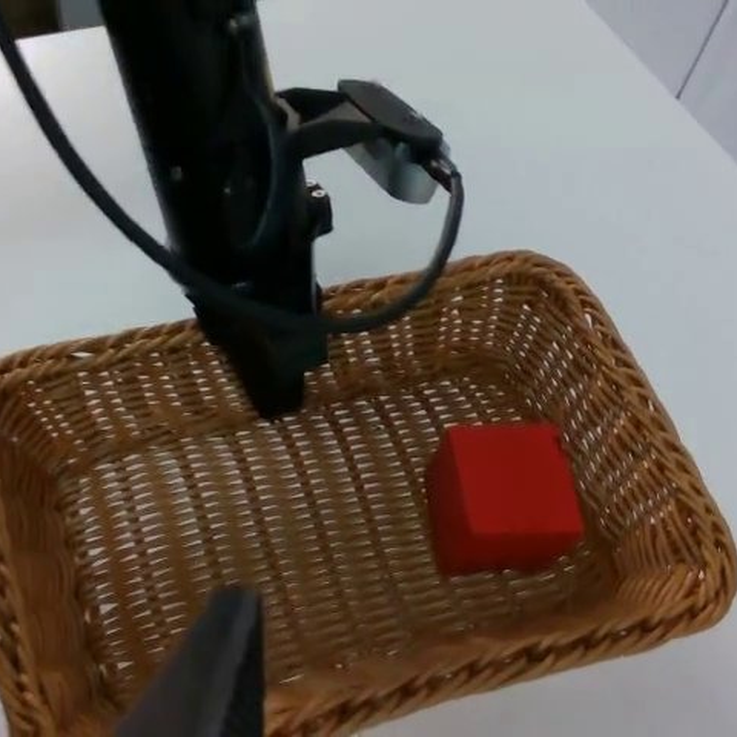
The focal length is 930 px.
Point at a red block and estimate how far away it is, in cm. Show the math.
Position in the image: (504, 505)
Endpoints: (429, 502), (574, 493)
Size in the image = √((574 - 429)² + (502 - 493)²) = 145 px
Real size ≈ 7.6 cm
Distance from the camera = focal length · real size / size in the image = 930 · 7.6 / 145 = 48.7 cm
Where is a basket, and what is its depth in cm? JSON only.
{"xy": [128, 484], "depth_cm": 50.5}
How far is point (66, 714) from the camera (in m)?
0.370
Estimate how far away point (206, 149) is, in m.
0.339
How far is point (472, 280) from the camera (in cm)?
49.7
